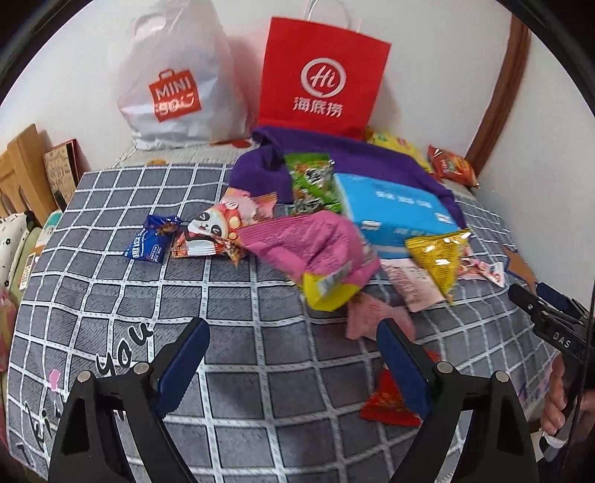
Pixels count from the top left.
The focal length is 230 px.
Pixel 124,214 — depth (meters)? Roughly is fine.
The camera is 0.23 meters from pixel 124,214.
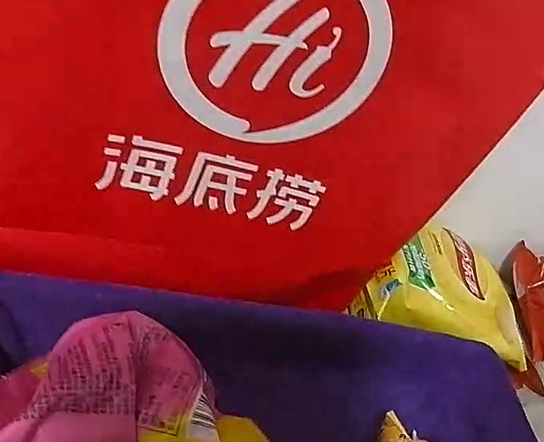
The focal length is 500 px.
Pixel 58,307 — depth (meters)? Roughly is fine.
The camera is 0.19 meters from pixel 58,307.
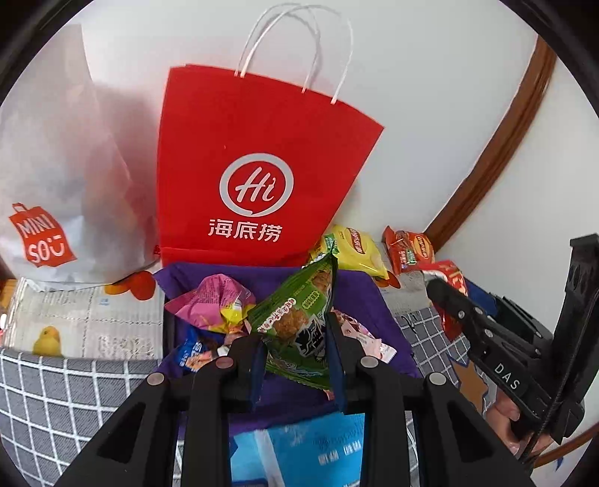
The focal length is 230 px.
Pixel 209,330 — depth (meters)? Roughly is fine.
The camera is 0.24 meters from pixel 209,330.
